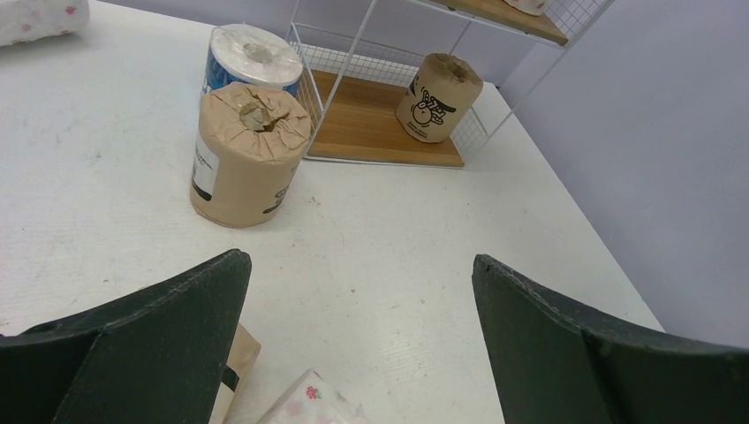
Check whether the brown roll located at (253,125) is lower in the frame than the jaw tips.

No.

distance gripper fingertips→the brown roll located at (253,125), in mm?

It's 281 mm.

